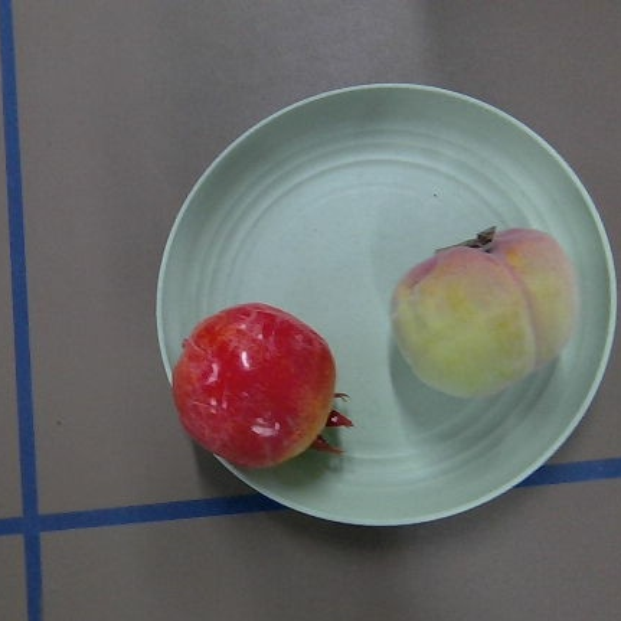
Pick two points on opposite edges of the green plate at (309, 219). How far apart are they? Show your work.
True size ≈ 22.6 cm
Opposite edges: (274, 115), (505, 491)
Size in pixels = √((505 − 274)² + (491 − 115)²) = 441 px
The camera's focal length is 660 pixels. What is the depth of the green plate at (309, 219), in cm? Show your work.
Distance = focal length × true size ÷ size in pixels = 660 × 22.6 ÷ 441 = 33.8 cm
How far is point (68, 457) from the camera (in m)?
0.39
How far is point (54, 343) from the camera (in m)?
0.40
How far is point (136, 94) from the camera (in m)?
0.41
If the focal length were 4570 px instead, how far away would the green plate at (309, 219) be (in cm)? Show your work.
Distance = focal length × true size ÷ size in pixels = 4570 × 22.6 ÷ 441 = 234.2 cm
